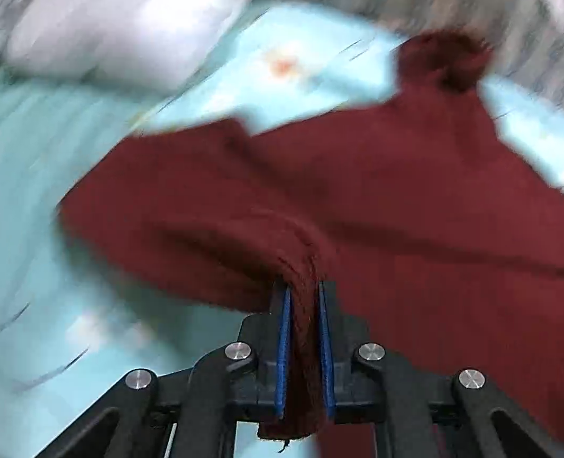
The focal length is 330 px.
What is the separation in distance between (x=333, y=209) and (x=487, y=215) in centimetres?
18.6

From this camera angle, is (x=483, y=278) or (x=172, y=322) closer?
(x=172, y=322)

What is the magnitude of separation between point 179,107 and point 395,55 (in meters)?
0.342

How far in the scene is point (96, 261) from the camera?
21.7 cm

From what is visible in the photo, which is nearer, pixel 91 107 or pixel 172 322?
pixel 172 322

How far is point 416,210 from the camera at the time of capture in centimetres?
29.1

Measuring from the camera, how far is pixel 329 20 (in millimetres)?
453

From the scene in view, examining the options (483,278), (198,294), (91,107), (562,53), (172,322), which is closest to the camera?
(198,294)

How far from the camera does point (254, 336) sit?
0.295 ft

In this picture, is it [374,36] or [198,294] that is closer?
[198,294]

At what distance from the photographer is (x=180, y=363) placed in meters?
0.192

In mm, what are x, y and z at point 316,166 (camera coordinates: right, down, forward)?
(32, -57, 294)

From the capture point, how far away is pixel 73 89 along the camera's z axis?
0.304 metres

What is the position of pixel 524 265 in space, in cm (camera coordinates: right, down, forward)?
(25.8, 4.5, 27.8)

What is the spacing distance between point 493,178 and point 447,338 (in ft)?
0.793

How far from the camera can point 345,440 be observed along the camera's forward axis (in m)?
0.178

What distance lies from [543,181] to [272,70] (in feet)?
1.457

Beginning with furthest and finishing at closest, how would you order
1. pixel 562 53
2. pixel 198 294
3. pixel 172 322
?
1. pixel 562 53
2. pixel 172 322
3. pixel 198 294

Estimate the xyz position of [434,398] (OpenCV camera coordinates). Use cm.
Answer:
(3.6, 4.2, 6.6)

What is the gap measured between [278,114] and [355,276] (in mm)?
202

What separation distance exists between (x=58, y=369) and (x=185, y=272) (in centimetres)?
12.3

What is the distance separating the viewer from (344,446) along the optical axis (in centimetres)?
17.6

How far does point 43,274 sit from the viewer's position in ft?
0.647
